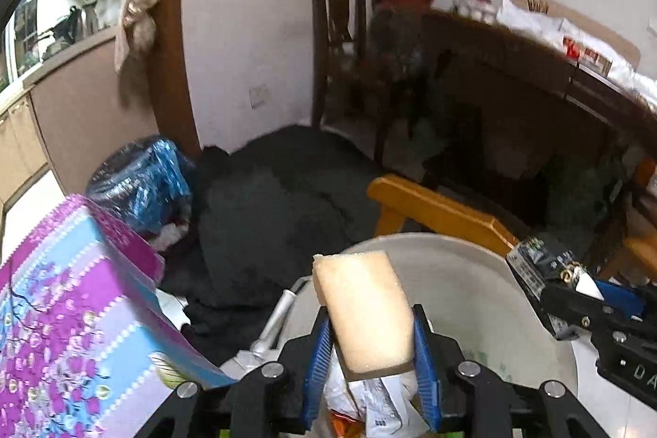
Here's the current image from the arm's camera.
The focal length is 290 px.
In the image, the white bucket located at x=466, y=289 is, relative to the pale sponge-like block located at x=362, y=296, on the right.
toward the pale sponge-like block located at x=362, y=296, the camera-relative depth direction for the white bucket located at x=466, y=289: closer
